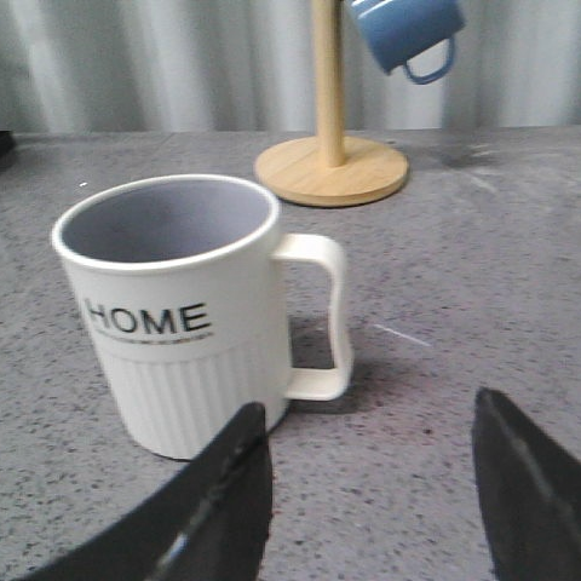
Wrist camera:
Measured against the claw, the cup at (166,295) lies left.
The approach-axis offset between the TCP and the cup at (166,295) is 3.3 in.
